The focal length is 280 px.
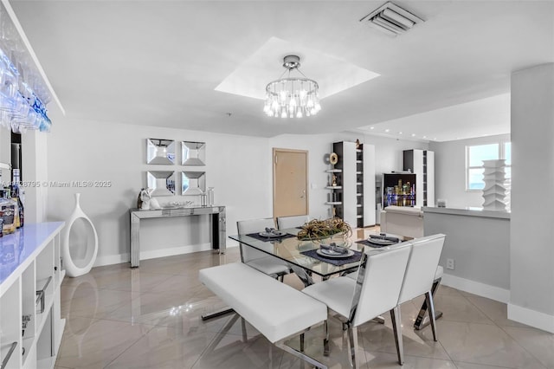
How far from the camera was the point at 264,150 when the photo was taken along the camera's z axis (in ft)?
18.6

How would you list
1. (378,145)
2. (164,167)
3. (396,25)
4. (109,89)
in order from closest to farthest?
(396,25), (109,89), (164,167), (378,145)

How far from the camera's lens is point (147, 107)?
3395 millimetres

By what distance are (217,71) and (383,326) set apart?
8.46ft

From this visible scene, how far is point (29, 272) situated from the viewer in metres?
1.36

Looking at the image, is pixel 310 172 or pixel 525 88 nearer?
pixel 525 88

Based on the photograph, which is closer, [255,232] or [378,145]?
[255,232]

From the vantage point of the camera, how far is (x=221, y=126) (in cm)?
459

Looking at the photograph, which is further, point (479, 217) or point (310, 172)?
point (310, 172)

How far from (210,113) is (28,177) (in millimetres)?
2222

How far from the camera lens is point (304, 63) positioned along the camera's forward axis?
2699 mm

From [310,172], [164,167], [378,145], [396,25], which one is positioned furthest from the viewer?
[378,145]

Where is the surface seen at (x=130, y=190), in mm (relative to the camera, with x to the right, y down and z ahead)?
(-2312, 102, 4402)

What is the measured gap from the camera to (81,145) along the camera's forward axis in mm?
4059

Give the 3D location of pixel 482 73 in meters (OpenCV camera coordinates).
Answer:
(1.75, -0.94, 2.37)

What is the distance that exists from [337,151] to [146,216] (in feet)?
14.6

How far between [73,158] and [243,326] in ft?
11.4

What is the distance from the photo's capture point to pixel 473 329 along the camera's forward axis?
232 cm

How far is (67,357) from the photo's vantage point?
2.02m

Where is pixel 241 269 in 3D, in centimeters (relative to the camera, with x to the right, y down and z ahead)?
(-31, 74, 242)

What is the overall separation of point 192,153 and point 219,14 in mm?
3554

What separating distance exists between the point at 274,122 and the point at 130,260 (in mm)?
3063

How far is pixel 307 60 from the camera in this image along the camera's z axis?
265cm
